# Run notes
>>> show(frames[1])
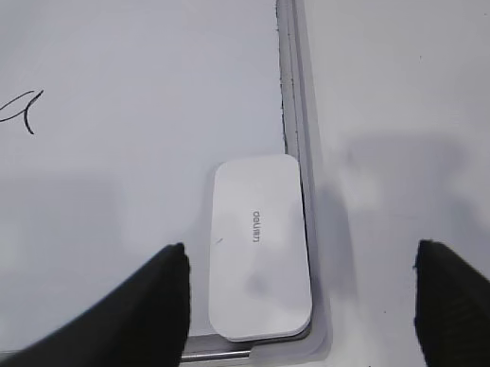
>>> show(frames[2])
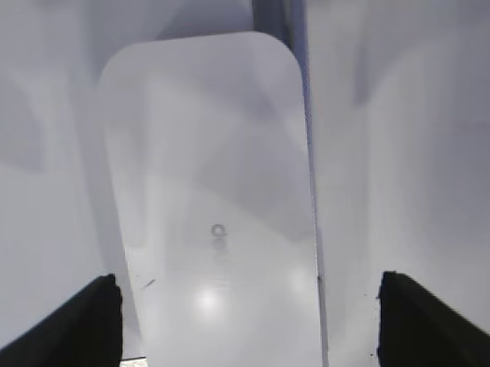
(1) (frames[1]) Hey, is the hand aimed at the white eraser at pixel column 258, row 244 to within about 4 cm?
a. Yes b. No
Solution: b. No
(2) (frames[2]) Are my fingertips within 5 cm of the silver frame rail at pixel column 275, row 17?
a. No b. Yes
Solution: a. No
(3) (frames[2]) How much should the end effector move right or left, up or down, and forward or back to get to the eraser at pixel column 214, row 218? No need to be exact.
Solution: left 1 cm, up 1 cm, forward 4 cm
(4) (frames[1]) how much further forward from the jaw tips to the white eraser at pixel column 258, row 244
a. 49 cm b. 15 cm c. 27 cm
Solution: b. 15 cm
